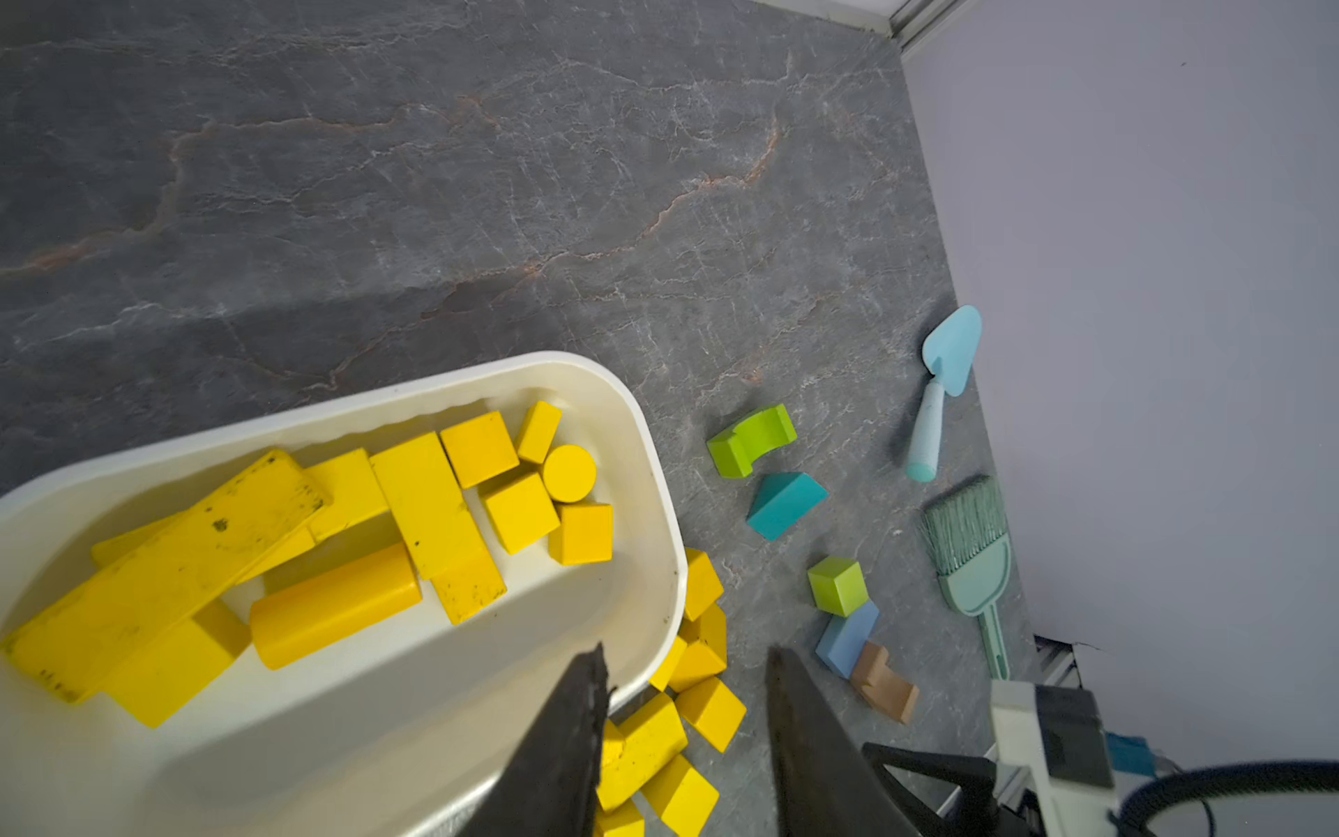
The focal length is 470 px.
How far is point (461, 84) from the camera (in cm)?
28.8
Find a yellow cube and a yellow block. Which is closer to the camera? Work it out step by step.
Yellow cube: at (481, 451), depth ≈ 24.0 cm
Yellow block: at (150, 591), depth ≈ 16.9 cm
Depths: 16.9 < 24.0
Answer: yellow block
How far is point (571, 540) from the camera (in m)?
0.256
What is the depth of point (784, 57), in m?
0.431
